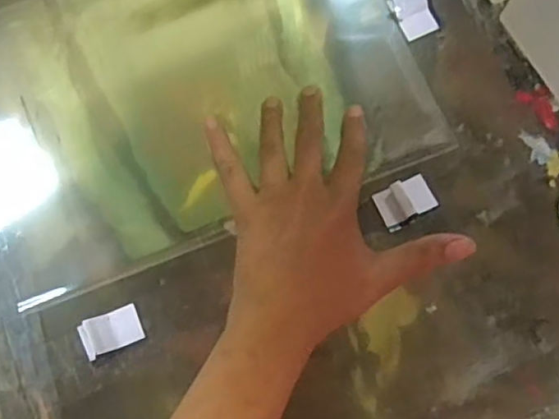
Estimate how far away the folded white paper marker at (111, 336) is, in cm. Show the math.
Edge pixels: (81, 343), (141, 321)
True size parallel to the image plane ≈ 4.5 cm
Apparent size = √((141 − 81)² + (343 − 321)²) = 64 px
Focal length ≈ 610 px
Distance from the camera = focal length × true size ÷ apparent size = 610 × 4.5 ÷ 64 = 42.9 cm
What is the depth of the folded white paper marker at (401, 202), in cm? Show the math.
Edge pixels: (379, 215), (429, 187)
True size parallel to the image plane ≈ 4.1 cm
Apparent size = √((429 − 379)² + (215 − 187)²) = 57 px
Distance from the camera = focal length × true size ÷ apparent size = 610 × 4.1 ÷ 57 = 43.9 cm
